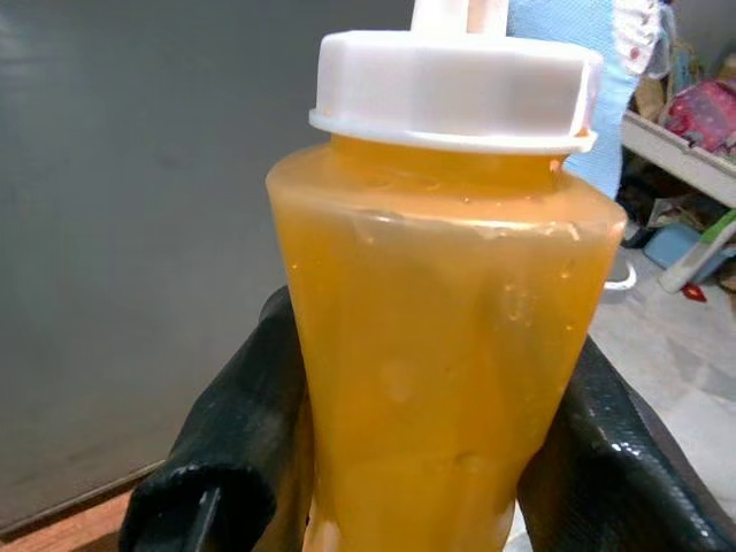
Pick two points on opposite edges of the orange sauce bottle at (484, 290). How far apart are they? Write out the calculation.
Real span ≈ 4.0 cm
Endpoints: (290, 290), (602, 290)
Apparent span = 602 − 290 = 312 px
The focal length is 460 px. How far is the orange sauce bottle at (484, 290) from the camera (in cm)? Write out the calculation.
Depth = focal length × real span / apparent span = 460 × 4.0 / 312 = 5.9 cm
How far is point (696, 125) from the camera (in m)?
1.276
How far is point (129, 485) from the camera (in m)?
0.565
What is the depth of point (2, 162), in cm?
26.1
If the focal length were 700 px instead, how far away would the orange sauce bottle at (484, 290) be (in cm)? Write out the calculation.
Depth = focal length × real span / apparent span = 700 × 4.0 / 312 = 9.0 cm
